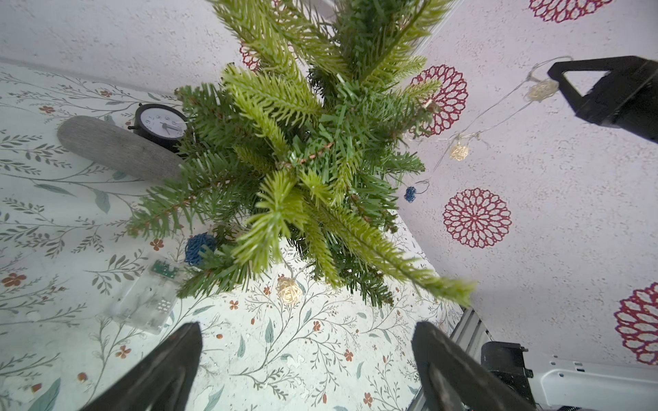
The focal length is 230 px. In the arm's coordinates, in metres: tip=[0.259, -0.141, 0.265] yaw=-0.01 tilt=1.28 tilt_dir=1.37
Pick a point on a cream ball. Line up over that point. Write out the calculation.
Cream ball: at (289, 289)
Spot straight below the gripper: (188, 396)
Gap right in the picture ≈ 0.113 m
Gap up in the picture ≈ 0.139 m
Picture right, in the arm's axes = (cos(yaw), sin(yaw)) = (cos(-0.01), sin(-0.01)) = (1.000, -0.010)
Picture up, in the arm's axes = (-sin(yaw), cos(yaw)) = (0.010, 1.000)
Move = gap right × picture right + gap up × picture up = 0.113 × (1.000, -0.010) + 0.139 × (0.010, 1.000) = (0.114, 0.138) m
Goal = tip + move = (0.259, -0.141) + (0.114, 0.138) = (0.373, -0.003) m
Distance to move = √(0.114² + 0.138²) = 0.179 m
Lined up to begin with (within 0.02 m)? 0.179 ≥ 0.02, so no
